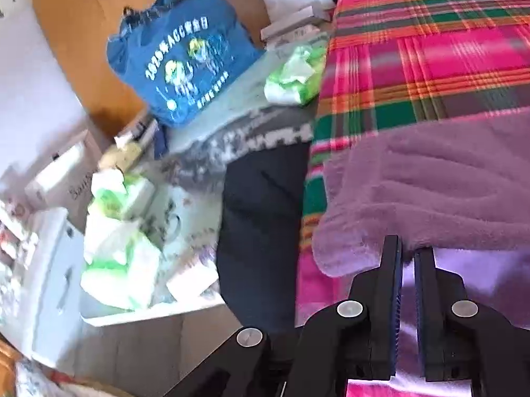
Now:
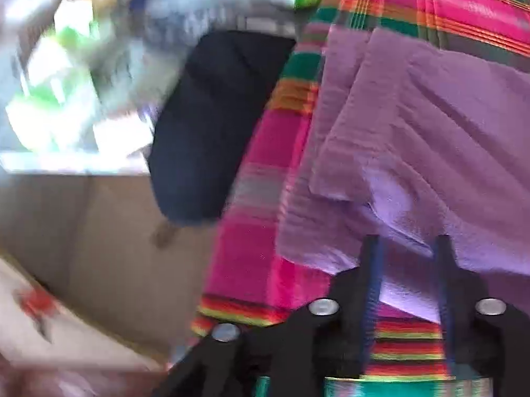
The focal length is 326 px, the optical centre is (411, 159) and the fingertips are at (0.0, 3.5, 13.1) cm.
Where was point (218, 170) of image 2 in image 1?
[284, 288]
